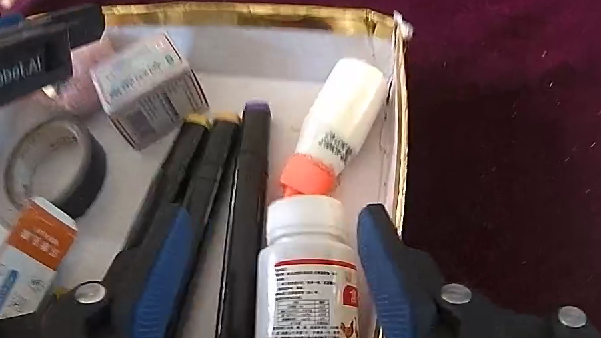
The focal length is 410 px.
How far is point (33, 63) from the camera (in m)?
0.113
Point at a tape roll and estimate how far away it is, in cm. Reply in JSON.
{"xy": [56, 135], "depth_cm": 20.0}
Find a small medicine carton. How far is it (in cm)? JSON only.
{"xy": [145, 87], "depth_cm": 18.1}
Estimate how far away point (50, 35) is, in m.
0.118
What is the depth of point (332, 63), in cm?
19.6
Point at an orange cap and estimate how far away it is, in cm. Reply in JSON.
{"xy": [304, 175], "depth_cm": 16.3}
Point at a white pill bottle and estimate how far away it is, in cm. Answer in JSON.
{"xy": [308, 265], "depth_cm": 13.1}
